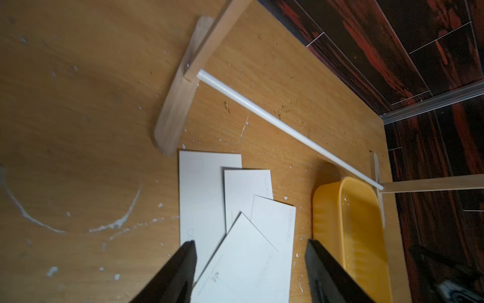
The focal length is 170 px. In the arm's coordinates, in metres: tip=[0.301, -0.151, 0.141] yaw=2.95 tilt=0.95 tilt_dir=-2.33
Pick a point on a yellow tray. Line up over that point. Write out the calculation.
Yellow tray: at (335, 210)
Where the gripper would land: (248, 249)
Offset right in the image ~ 0.227 m
Offset up in the image ~ 0.015 m
Image right, in the arm's axes = (cos(yaw), sin(yaw)) = (cos(2.95), sin(2.95)) = (-0.982, 0.190)
Image up, in the arm's axes = (-sin(yaw), cos(yaw)) = (-0.190, -0.982)
Move = offset right * image right + offset up * image up = 0.227 * (-0.982, 0.190) + 0.015 * (-0.190, -0.982) = (-0.226, 0.028) m
Goal = tip + move = (0.301, -0.151) + (-0.226, 0.028) = (0.075, -0.123) m
Length of the move = sqrt((-0.226)**2 + 0.028**2) = 0.228 m
Lined up before the move (within 0.02 m)? 0.228 >= 0.02, so no
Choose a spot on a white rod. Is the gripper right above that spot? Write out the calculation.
White rod: at (204, 76)
Where the gripper would land: (248, 249)
Offset right in the image ~ 0.011 m, after correcting for the viewing angle (in raw pixels, the point is left of the landing spot)
Offset up in the image ~ 0.193 m
Image right, in the arm's axes = (cos(yaw), sin(yaw)) = (cos(2.95), sin(2.95)) = (-0.982, 0.190)
Image up, in the arm's axes = (-sin(yaw), cos(yaw)) = (-0.190, -0.982)
Move = offset right * image right + offset up * image up = 0.011 * (-0.982, 0.190) + 0.193 * (-0.190, -0.982) = (-0.047, -0.187) m
Goal = tip + move = (0.301, -0.151) + (-0.047, -0.187) = (0.254, -0.338) m
Length of the move = sqrt((-0.047)**2 + (-0.187)**2) = 0.193 m
Lined up (within 0.02 m)? 0.193 >= 0.02, so no
